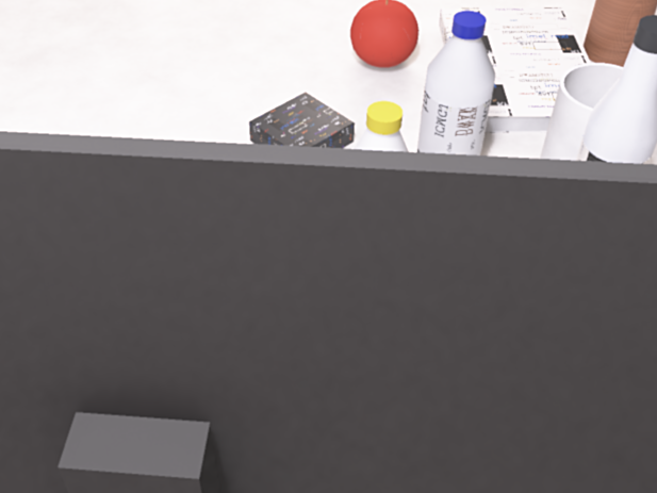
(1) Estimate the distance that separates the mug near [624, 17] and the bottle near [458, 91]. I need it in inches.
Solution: 13.4 inches.
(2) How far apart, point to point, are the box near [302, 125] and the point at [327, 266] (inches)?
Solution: 25.2 inches.
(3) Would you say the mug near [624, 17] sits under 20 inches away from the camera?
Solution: No.
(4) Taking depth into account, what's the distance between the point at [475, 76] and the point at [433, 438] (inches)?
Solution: 19.6 inches.
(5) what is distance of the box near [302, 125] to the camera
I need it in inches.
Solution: 34.6 inches.
